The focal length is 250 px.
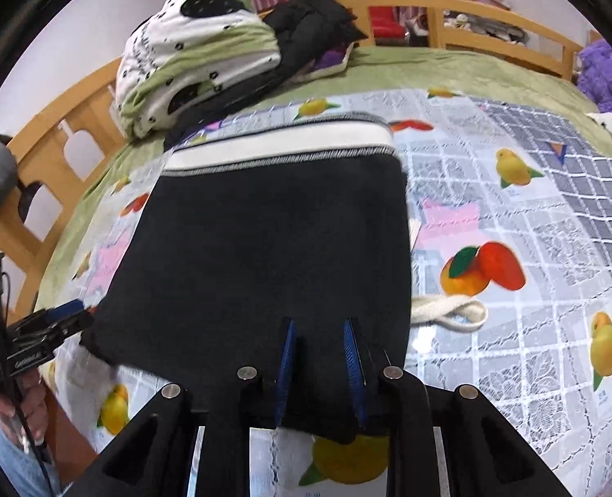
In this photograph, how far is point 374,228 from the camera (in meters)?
0.165

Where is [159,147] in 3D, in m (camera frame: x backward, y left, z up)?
(-0.585, 0.416, 0.289)

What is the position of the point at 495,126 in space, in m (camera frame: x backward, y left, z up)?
(-0.283, -0.300, 0.204)

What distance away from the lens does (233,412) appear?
5.7 cm

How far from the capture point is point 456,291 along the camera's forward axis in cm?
17.0

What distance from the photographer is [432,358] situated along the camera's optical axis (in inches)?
5.84

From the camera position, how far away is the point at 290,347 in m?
0.096

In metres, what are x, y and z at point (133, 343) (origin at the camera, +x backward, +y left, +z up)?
(-0.177, 0.159, -0.083)

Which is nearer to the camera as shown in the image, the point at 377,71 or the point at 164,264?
the point at 164,264

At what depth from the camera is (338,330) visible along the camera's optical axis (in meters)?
0.134

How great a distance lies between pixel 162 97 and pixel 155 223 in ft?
1.655

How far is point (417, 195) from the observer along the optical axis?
9.48 inches

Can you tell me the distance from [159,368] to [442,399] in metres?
0.193

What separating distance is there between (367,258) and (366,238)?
0.048 feet

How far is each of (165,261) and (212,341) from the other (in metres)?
0.107

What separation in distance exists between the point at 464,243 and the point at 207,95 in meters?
0.642

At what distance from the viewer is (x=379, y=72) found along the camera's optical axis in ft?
1.707

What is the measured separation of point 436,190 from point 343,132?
11.6 centimetres

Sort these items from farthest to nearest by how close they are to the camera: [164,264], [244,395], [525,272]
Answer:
[164,264] → [525,272] → [244,395]

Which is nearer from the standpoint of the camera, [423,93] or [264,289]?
[264,289]

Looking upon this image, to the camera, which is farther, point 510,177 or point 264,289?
point 510,177

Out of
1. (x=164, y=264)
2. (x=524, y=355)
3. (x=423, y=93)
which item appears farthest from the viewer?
(x=423, y=93)

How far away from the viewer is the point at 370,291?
147 mm
